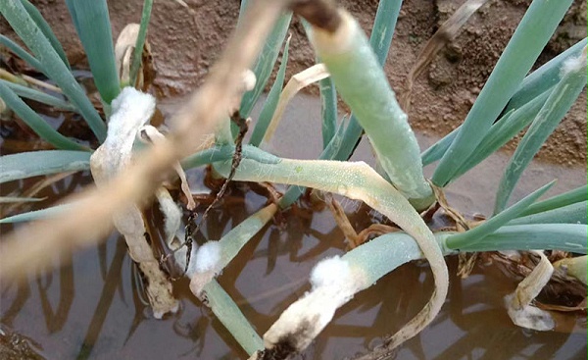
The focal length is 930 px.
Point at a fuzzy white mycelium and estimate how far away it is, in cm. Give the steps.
Position in the image: (317, 303)
Edge pixels: (271, 347), (352, 267)
Apparent span = √((352 - 271)² + (347 - 267)²) = 114 px
Actual span ≈ 5.2 cm
Distance from the camera = focal length · actual span / apparent span = 930 · 5.2 / 114 = 42.4 cm
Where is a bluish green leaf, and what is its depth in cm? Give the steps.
Position in the image: (541, 128)
Edge pixels: (494, 213), (586, 54)
Apparent span = √((586 - 494)² + (213 - 54)²) = 184 px
Actual span ≈ 9.8 cm
Distance from the camera = focal length · actual span / apparent span = 930 · 9.8 / 184 = 49.5 cm
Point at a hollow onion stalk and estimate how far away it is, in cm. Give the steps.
Position in the image: (373, 105)
Edge pixels: (340, 9), (426, 205)
Apparent span = √((426 - 340)² + (205 - 9)²) = 214 px
Actual span ≈ 8.4 cm
Distance from the camera = focal length · actual span / apparent span = 930 · 8.4 / 214 = 36.5 cm
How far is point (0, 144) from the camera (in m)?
0.65
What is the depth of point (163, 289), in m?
0.55
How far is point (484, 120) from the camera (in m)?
0.47
